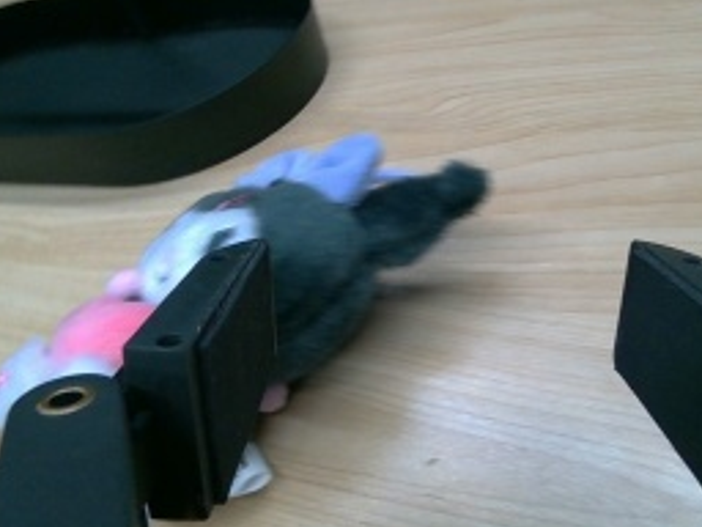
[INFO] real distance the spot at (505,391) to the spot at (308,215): 2.7 inches
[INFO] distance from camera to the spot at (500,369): 6.3 inches
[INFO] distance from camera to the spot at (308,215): 5.9 inches
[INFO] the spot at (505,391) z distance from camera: 6.2 inches
